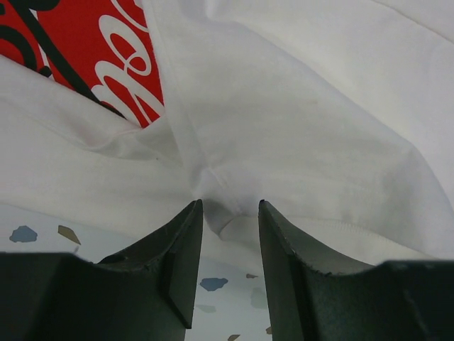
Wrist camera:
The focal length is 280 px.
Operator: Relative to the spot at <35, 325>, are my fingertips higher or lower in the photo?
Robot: higher
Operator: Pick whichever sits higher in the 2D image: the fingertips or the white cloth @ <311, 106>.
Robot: the white cloth @ <311, 106>
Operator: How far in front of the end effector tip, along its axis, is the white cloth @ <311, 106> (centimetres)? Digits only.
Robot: 4.1
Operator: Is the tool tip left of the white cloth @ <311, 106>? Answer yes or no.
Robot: yes
